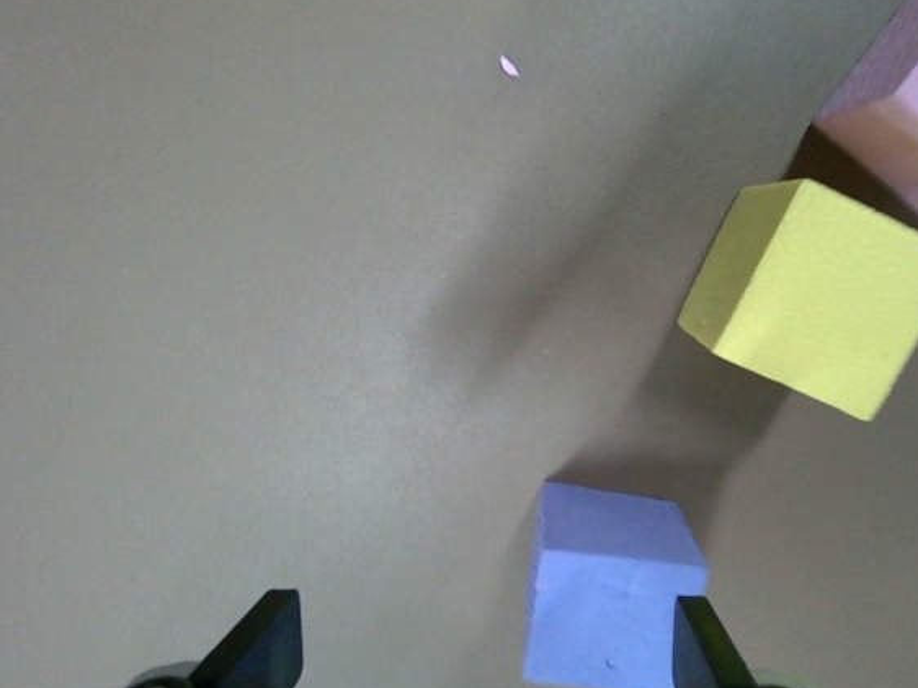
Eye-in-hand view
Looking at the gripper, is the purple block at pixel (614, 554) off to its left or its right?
right
